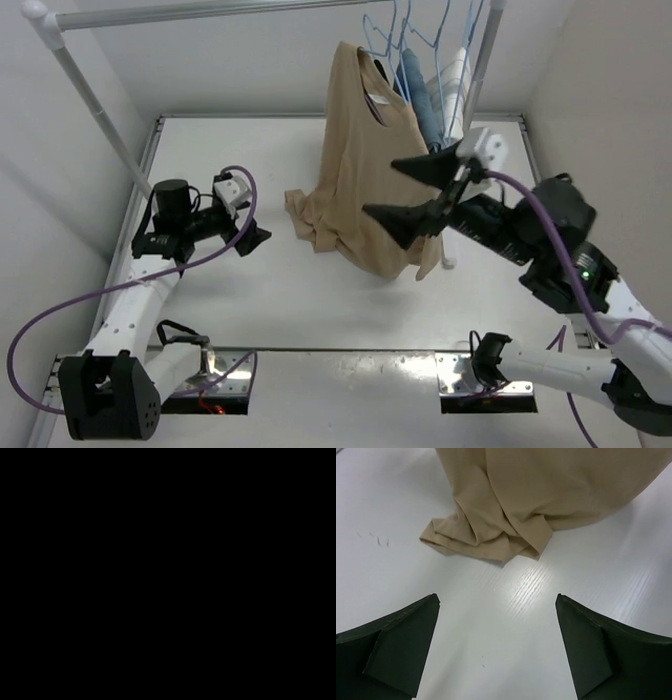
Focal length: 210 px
Query: How far does the camera sit from the shirt seen at [546, 490]?
Options: 0.591 m | 0.332 m
Result: 0.332 m
Query: Can you tell how far the surface at [378, 672] is from the camera?
Options: 0.161 m | 0.020 m | 0.039 m | 0.080 m
Result: 0.080 m
Query: i need the depth for the surface at [606, 468]
Options: 0.937 m | 0.521 m | 0.289 m
Result: 0.289 m
